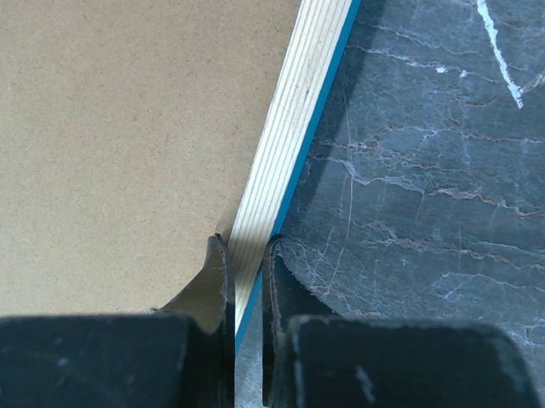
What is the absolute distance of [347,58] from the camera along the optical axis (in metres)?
0.134

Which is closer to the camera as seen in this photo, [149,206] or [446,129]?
[446,129]

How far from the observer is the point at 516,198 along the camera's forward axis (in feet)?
0.427

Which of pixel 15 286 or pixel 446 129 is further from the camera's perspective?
pixel 15 286

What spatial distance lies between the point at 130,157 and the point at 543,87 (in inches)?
6.02

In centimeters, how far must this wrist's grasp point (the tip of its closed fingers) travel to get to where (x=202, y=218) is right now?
2.4

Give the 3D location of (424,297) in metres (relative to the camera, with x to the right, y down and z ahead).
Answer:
(0.059, 0.037, 0.146)

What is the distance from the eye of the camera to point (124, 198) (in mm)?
161

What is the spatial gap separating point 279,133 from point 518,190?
8.4cm

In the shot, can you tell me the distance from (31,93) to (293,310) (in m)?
0.158

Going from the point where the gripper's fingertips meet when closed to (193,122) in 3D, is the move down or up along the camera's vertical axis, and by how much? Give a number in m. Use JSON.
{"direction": "up", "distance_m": 0.050}

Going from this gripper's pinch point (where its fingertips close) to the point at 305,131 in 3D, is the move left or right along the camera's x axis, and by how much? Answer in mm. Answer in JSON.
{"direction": "right", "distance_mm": 20}

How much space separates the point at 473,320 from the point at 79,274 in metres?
0.177

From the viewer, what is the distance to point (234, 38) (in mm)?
135

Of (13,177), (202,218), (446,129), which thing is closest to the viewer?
(446,129)

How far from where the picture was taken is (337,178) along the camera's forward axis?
14.4cm

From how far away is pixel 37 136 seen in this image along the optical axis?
0.544 ft

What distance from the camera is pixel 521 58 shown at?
121 mm

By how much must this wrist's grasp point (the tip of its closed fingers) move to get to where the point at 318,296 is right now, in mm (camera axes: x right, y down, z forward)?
(28, 22, 9)

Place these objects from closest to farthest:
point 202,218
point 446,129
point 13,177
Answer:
point 446,129 → point 202,218 → point 13,177

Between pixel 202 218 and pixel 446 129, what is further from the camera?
pixel 202 218

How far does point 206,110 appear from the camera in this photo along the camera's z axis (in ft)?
0.471

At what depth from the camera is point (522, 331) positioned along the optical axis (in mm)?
140

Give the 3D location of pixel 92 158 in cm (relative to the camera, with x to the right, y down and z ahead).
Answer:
(-8.1, -2.0, 16.1)

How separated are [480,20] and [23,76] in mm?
184

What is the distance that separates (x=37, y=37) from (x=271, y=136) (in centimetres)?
11.6

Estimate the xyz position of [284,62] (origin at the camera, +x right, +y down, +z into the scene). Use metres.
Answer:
(0.004, -0.047, 0.123)
